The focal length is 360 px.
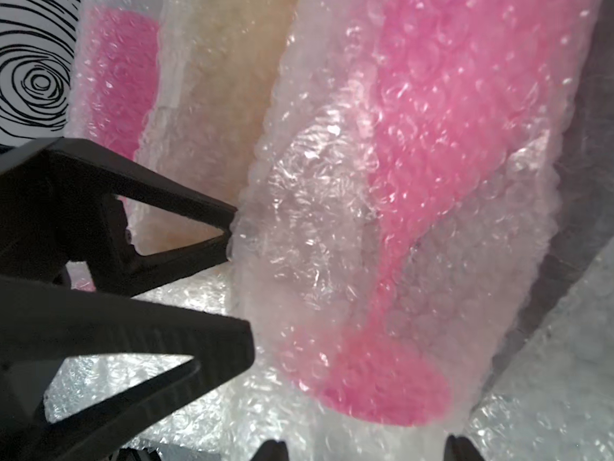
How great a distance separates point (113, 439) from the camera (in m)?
0.10

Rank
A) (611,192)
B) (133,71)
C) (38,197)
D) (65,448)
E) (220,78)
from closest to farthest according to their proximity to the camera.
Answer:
(65,448), (611,192), (38,197), (220,78), (133,71)

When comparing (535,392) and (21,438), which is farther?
(535,392)

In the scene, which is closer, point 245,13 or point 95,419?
point 95,419

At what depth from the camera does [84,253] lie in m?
0.16

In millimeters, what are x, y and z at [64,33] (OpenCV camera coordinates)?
(-309, -238, 545)

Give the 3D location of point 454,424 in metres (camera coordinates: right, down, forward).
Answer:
(0.065, 0.080, 0.146)

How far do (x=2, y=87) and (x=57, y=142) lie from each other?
49.8cm

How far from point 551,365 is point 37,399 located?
0.563 ft

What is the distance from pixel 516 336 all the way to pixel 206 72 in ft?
0.56

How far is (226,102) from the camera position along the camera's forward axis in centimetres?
17.0

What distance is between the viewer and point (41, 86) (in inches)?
21.93

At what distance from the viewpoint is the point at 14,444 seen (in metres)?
0.10

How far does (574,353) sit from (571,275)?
0.03 meters

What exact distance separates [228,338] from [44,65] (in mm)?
589

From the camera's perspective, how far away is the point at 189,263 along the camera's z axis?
17.1cm

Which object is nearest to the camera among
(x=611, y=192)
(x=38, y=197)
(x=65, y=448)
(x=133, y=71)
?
(x=65, y=448)

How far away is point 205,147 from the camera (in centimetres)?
17.3

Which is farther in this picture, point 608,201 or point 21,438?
point 608,201

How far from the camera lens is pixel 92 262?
0.525ft

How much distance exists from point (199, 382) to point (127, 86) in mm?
188

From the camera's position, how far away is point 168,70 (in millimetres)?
171

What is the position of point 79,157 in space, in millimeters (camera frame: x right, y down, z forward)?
(-82, -24, 151)
